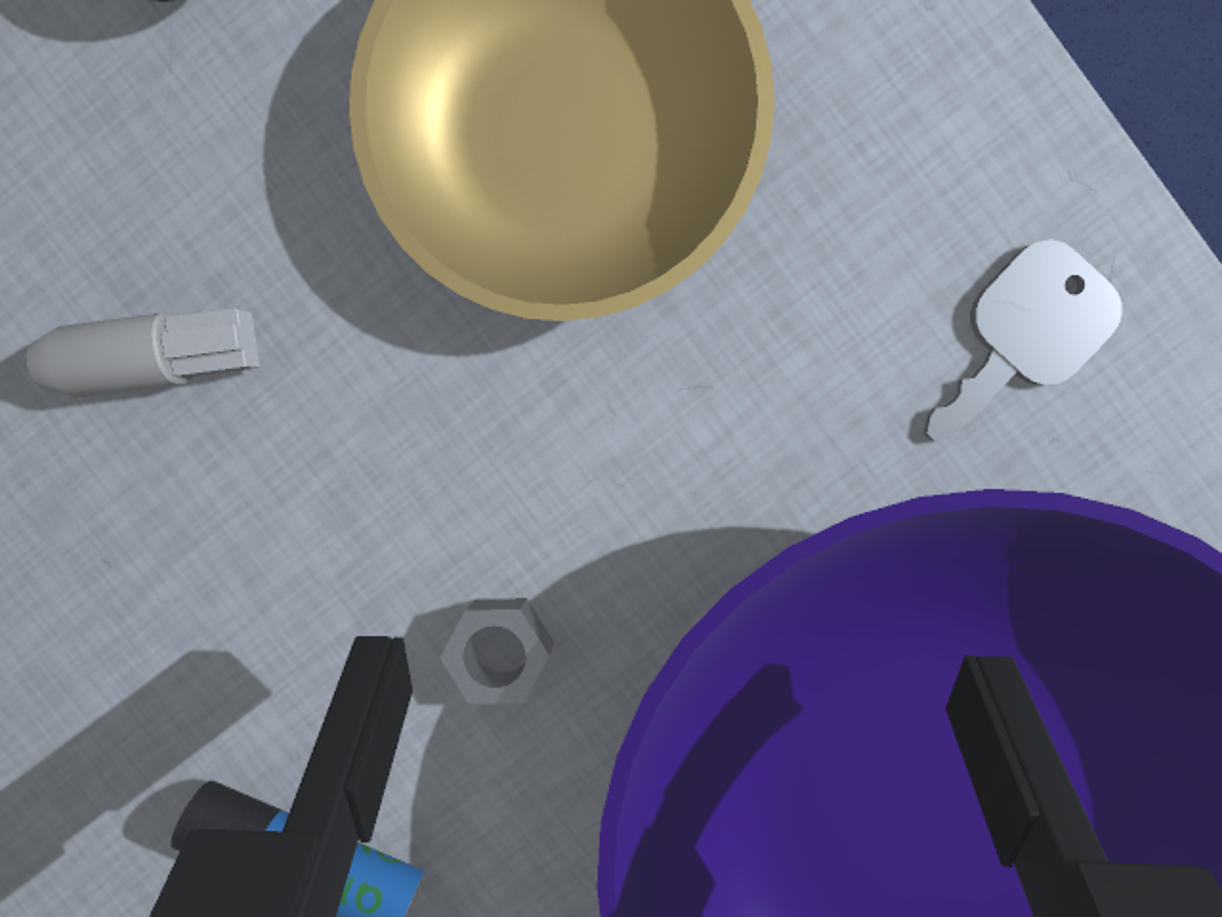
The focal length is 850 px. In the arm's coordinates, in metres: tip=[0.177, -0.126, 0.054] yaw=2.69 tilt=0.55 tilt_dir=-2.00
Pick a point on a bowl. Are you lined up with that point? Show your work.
Bowl: at (854, 734)
Going straight down, the gripper lands at: (678, 663)
Error right in the picture ≈ 0.038 m
Error up in the picture ≈ -0.021 m
Picture right, in the arm's axes = (cos(yaw), sin(yaw)) = (cos(2.69), sin(2.69)) = (-0.900, 0.436)
Picture up, in the arm's axes = (-sin(yaw), cos(yaw)) = (-0.436, -0.900)
Move = error right * picture right + error up * picture up = 0.038 * (-0.900, 0.436) + (-0.021) * (-0.436, -0.900) = (-0.025, 0.035) m
Goal = tip + move = (0.177, -0.126) + (-0.025, 0.035) = (0.152, -0.091) m
Length of the move = sqrt((-0.025)^2 + 0.035^2) = 0.043 m
Lined up (within 0.02 m)? 0.043 >= 0.02, so no
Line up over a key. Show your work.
Key: at (1032, 329)
Going straight down, the gripper lands at: (678, 663)
Error right in the picture ≈ 0.069 m
Error up in the picture ≈ 0.064 m
Picture right, in the arm's axes = (cos(yaw), sin(yaw)) = (cos(2.69), sin(2.69)) = (-0.900, 0.436)
Picture up, in the arm's axes = (-sin(yaw), cos(yaw)) = (-0.436, -0.900)
Move = error right * picture right + error up * picture up = 0.069 * (-0.900, 0.436) + 0.064 * (-0.436, -0.900) = (-0.090, -0.028) m
Goal = tip + move = (0.177, -0.126) + (-0.090, -0.028) = (0.087, -0.154) m
Length of the move = sqrt((-0.090)^2 + (-0.028)^2) = 0.094 m
Lined up already (within 0.02 m)? 0.094 >= 0.02, so no
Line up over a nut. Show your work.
Nut: at (485, 679)
Going straight down, the gripper lands at: (678, 663)
Error right in the picture ≈ -0.039 m
Error up in the picture ≈ -0.011 m
Picture right, in the arm's axes = (cos(yaw), sin(yaw)) = (cos(2.69), sin(2.69)) = (-0.900, 0.436)
Picture up, in the arm's axes = (-sin(yaw), cos(yaw)) = (-0.436, -0.900)
Move = error right * picture right + error up * picture up = -0.039 * (-0.900, 0.436) + (-0.011) * (-0.436, -0.900) = (0.040, -0.007) m
Goal = tip + move = (0.177, -0.126) + (0.040, -0.007) = (0.217, -0.133) m
Length of the move = sqrt(0.040^2 + (-0.007)^2) = 0.041 m
Lined up already (within 0.02 m)? 0.041 >= 0.02, so no
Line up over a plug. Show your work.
Plug: at (142, 352)
Going straight down, the gripper lands at: (678, 663)
Error right in the picture ≈ -0.106 m
Error up in the picture ≈ 0.053 m
Picture right, in the arm's axes = (cos(yaw), sin(yaw)) = (cos(2.69), sin(2.69)) = (-0.900, 0.436)
Picture up, in the arm's axes = (-sin(yaw), cos(yaw)) = (-0.436, -0.900)
Move = error right * picture right + error up * picture up = -0.106 * (-0.900, 0.436) + 0.053 * (-0.436, -0.900) = (0.072, -0.094) m
Goal = tip + move = (0.177, -0.126) + (0.072, -0.094) = (0.249, -0.220) m
Length of the move = sqrt(0.072^2 + (-0.094)^2) = 0.118 m
Lined up already (within 0.02 m)? 0.118 >= 0.02, so no
